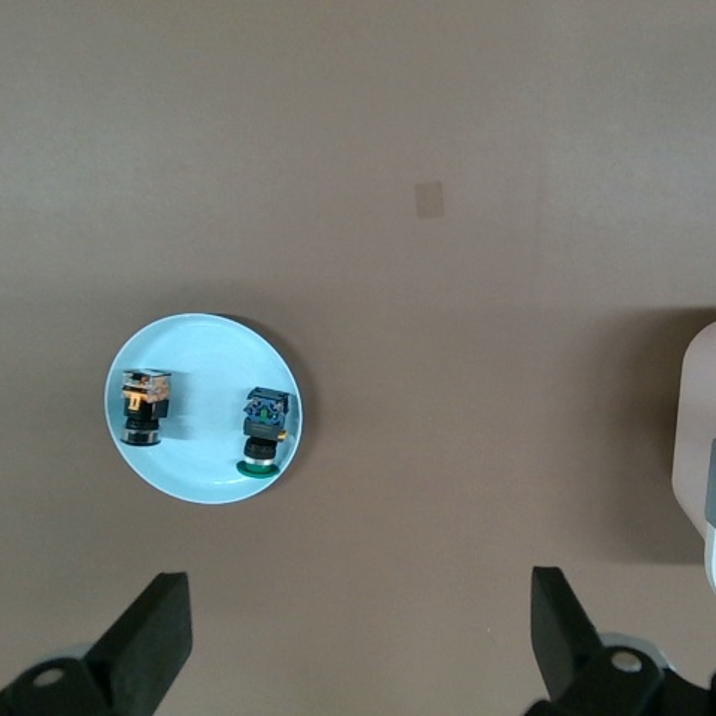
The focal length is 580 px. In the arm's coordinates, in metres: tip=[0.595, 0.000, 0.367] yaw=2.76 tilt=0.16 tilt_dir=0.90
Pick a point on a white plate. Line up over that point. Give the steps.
White plate: at (215, 358)
Going straight down, the gripper lands at: (408, 334)
Error right in the image ~ -0.178 m
Error up in the image ~ -0.020 m
Image right, in the arm's axes = (cos(yaw), sin(yaw)) = (cos(2.76), sin(2.76)) = (-0.928, 0.372)
Image up, in the arm's axes = (-sin(yaw), cos(yaw)) = (-0.372, -0.928)
Move = error right * image right + error up * image up = -0.178 * (-0.928, 0.372) + (-0.020) * (-0.372, -0.928) = (0.173, -0.048) m
New position = tip + move = (0.595, 0.000) + (0.173, -0.048) = (0.768, -0.048) m
Length of the move = sqrt(0.173**2 + (-0.048)**2) = 0.180 m
Lined up to begin with (within 0.02 m)? 0.180 >= 0.02, so no
